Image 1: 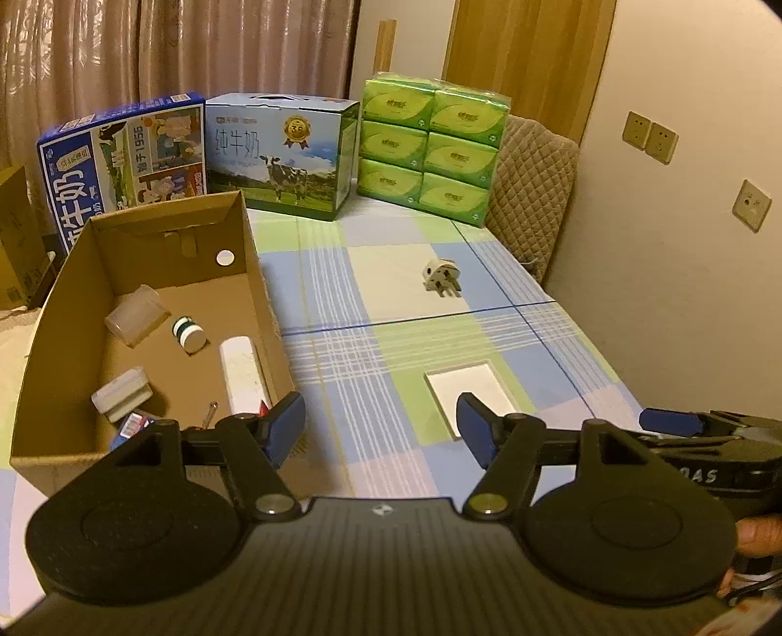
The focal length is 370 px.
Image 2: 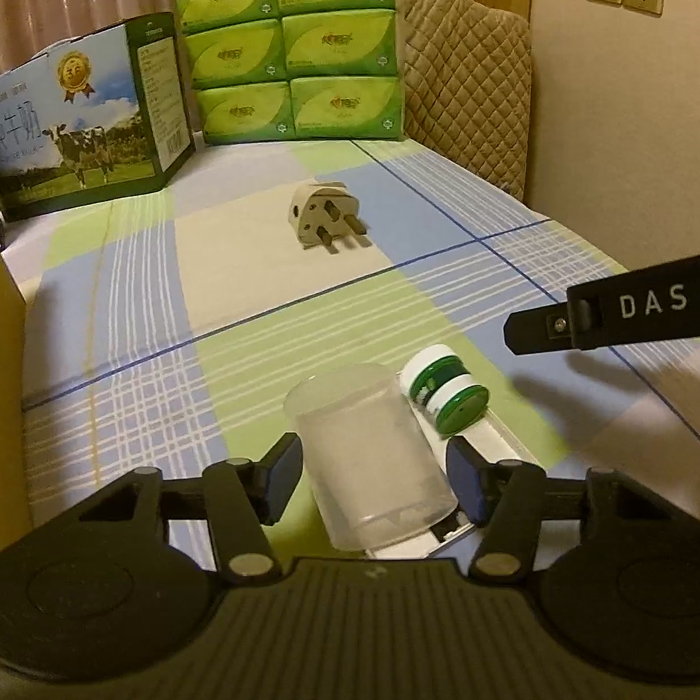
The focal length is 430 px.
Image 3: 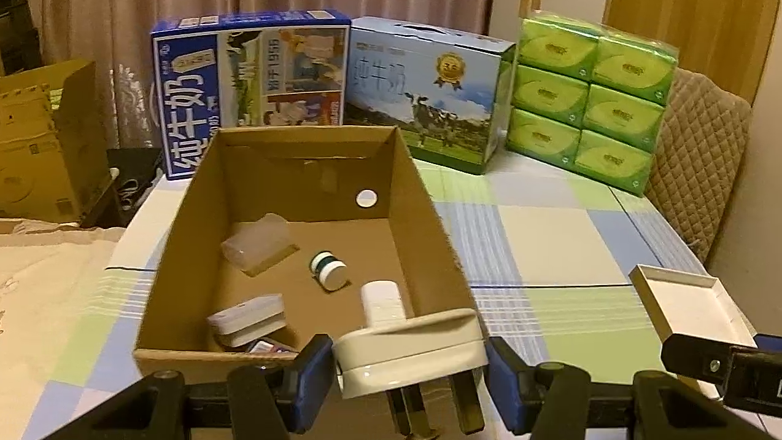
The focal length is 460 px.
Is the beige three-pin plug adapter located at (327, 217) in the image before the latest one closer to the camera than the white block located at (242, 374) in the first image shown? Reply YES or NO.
YES
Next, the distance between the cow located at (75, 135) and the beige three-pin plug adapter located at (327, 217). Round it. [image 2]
32 centimeters
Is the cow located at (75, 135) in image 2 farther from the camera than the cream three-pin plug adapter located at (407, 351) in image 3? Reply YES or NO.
YES
